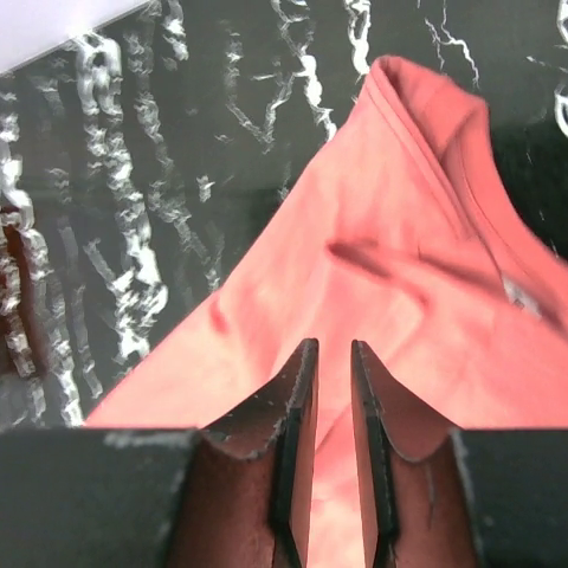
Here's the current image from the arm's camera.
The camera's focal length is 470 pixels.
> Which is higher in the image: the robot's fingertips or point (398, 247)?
point (398, 247)
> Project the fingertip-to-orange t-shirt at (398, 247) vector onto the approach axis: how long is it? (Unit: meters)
about 0.104 m
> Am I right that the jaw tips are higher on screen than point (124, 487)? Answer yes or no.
yes
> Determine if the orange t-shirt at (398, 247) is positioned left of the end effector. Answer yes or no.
no
